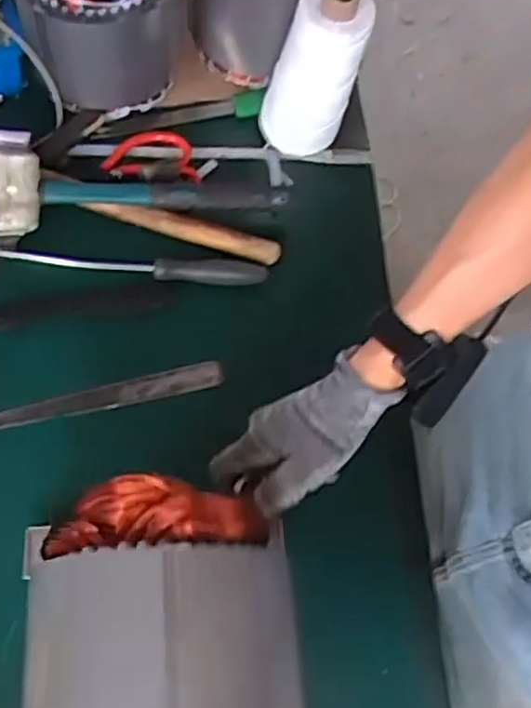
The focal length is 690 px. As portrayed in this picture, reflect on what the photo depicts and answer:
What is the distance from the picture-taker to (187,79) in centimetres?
71.2

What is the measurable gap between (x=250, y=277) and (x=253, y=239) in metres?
0.038

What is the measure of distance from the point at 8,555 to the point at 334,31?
1.651 ft

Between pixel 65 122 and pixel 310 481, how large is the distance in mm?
445

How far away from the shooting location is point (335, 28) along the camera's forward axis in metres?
0.579

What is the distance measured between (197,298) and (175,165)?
15.0 centimetres

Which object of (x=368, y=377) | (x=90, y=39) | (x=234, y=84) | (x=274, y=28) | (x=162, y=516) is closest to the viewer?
(x=162, y=516)

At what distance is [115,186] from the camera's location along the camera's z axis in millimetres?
625

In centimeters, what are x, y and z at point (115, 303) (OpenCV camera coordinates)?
(-13.8, -4.6, 61.9)

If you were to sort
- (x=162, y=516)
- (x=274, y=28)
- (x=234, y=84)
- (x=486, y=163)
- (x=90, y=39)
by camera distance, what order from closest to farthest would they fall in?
(x=162, y=516)
(x=90, y=39)
(x=274, y=28)
(x=234, y=84)
(x=486, y=163)

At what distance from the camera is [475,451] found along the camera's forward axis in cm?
54.9

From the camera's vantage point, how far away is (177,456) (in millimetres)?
583

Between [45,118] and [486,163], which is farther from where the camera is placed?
[486,163]

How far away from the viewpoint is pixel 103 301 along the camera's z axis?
0.617 m

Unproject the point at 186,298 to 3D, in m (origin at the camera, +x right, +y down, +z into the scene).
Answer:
(-0.073, -0.051, 0.623)

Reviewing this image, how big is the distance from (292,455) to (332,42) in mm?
351

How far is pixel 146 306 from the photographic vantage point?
0.621 meters

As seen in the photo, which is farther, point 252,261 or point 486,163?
point 486,163

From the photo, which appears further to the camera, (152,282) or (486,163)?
(486,163)

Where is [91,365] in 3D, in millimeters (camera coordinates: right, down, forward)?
(-158, 10, 611)

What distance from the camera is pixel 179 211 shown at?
0.631 metres

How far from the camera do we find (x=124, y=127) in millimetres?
679

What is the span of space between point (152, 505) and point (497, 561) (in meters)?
0.284
